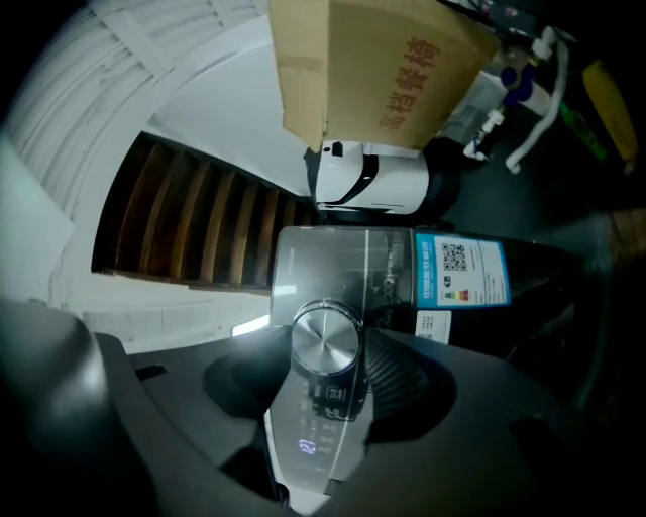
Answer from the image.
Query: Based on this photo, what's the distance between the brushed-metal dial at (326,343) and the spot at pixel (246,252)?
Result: 59.8 inches
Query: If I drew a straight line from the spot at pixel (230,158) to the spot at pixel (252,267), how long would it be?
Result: 45.5 inches
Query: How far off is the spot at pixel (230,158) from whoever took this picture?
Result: 48.1 inches
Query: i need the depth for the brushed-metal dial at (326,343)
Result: 4.3 inches
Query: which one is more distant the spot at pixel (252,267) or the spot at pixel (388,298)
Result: the spot at pixel (252,267)
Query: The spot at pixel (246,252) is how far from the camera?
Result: 55.6 inches
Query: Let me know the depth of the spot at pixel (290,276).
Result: 5.7 inches
